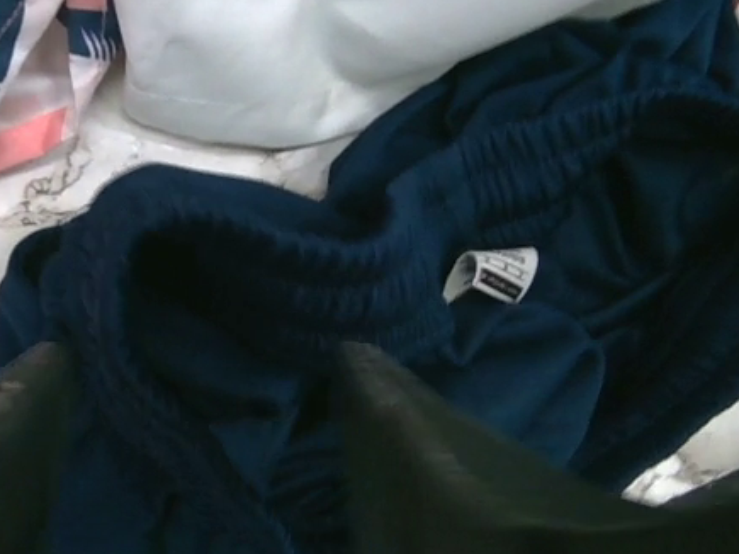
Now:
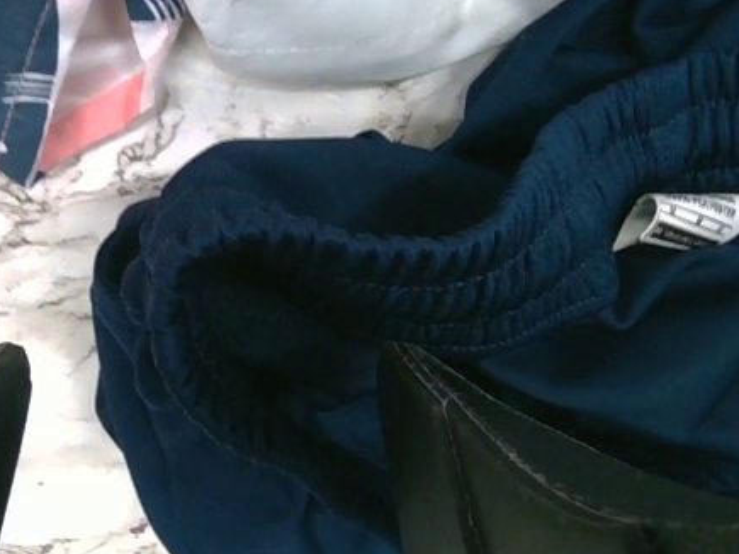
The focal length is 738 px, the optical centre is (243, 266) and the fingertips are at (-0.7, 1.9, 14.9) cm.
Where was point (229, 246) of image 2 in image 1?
[179, 222]
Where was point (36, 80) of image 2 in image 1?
out of view
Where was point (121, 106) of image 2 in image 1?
[41, 136]
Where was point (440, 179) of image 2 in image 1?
[322, 216]
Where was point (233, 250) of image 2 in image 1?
[181, 227]
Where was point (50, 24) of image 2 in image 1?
[11, 32]
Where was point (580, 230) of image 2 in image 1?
[428, 269]
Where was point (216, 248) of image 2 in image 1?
[169, 223]
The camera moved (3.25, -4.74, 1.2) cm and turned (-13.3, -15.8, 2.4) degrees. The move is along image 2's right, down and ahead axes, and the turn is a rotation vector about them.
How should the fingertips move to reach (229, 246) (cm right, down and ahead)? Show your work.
In image 1: (179, 222)
Lens distortion: small
Without the rotation = (179, 222) rotated by (13.3, 15.8, -2.4) degrees = (381, 40)
Disparity in y = 40 - 246 = -206 px
Pixels from centre = 40 - 266 = -226 px
Depth = (focal length · move down - pixels from centre · move ahead) / disparity = (738 · (-4.74) - (-226) · 1.2) / (-206) = (-3498.12 - (-271.2)) / (-206) = -3226.92 / (-206) = 15.7 cm
Right of the camera = (x - centre x) · depth / focal length = (229 - 243) · 15.7 / 738 = -0.3 cm
Down from the camera = (y - centre y) · depth / focal length = (246 - 266) · 15.7 / 738 = -0.4 cm
Offset = (right, down, depth) - fingertips = (-0.3, -0.4, 15.7) - (-0.7, 1.9, 14.9) = (0.4, -2.3, 0.8) cm
Between the fingers? no
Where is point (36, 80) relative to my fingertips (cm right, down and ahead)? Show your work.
In image 1: out of view, so can't triangulate
Estimated depth ≈ 18.2 cm
Right of the camera = (x - centre x) · depth / focal length = (36 - 243) · 18.2 / 738 = -5.1 cm
Down from the camera = (y - centre y) · depth / focal length = (80 - 266) · 18.2 / 738 = -4.6 cm
Offset = (right, down, depth) - fingertips = (-5.1, -4.6, 18.2) - (-0.7, 1.9, 14.9) = (-4.4, -6.5, 3.3) cm
Between the fingers? no
